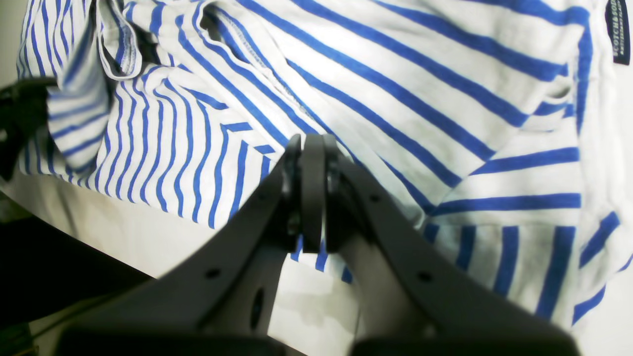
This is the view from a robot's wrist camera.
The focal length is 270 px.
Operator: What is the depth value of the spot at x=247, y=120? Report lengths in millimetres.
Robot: 178 millimetres
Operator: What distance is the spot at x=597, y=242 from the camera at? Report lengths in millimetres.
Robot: 114 millimetres
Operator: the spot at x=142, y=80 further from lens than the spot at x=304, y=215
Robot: yep
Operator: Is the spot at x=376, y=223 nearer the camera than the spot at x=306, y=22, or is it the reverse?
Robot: the spot at x=376, y=223
